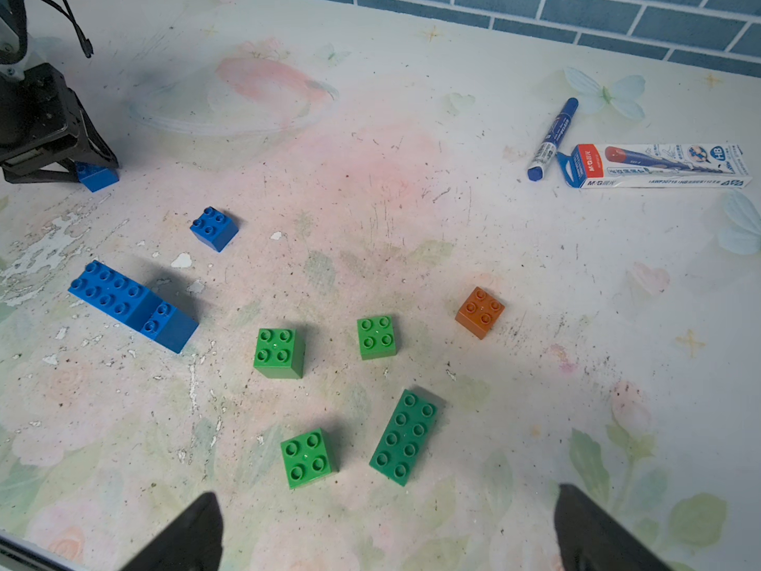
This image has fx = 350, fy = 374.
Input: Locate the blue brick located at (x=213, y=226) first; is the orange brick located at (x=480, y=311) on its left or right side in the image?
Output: right
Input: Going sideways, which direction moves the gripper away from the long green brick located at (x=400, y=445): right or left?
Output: left
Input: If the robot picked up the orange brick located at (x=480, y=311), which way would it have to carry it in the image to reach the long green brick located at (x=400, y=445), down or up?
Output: down
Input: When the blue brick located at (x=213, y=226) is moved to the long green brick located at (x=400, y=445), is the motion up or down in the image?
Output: down
